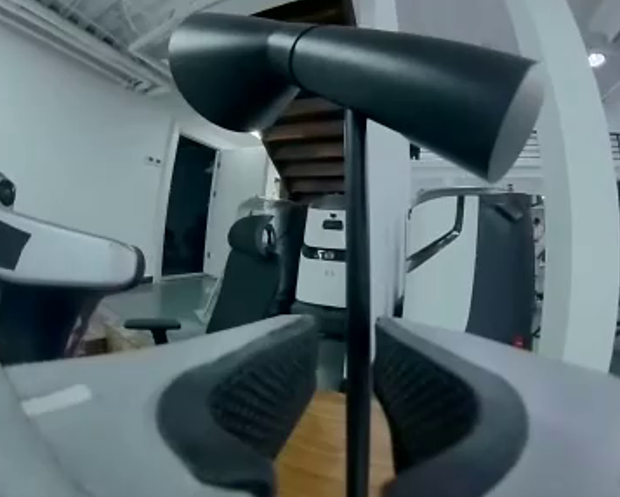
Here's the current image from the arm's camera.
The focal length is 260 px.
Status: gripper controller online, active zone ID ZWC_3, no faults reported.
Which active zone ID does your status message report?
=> The active zone ID is ZWC_3.
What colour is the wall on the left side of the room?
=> White or pale grey
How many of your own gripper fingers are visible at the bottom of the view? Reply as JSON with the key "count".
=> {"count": 2}
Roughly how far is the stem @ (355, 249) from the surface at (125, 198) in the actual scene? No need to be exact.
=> 343 centimeters
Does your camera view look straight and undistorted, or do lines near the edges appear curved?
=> The view is distorted like a wide-angle lens, with lines near the edges appearing curved.
